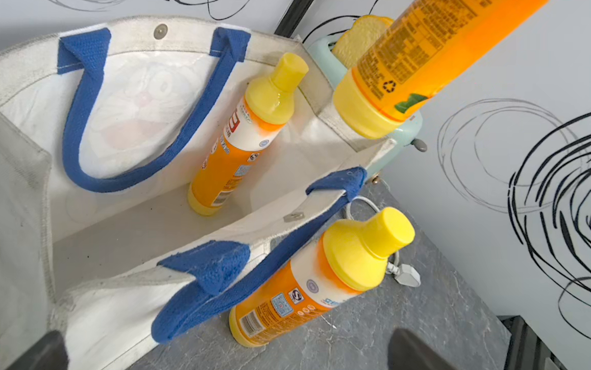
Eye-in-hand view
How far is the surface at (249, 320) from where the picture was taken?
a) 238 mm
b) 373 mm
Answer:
b)
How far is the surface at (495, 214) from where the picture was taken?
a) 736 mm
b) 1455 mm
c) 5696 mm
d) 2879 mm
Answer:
a)
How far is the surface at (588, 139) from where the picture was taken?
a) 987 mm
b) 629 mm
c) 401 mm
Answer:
b)
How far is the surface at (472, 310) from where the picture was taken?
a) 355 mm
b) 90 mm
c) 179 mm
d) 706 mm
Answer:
d)
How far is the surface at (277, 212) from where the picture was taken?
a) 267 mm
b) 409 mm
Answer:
a)
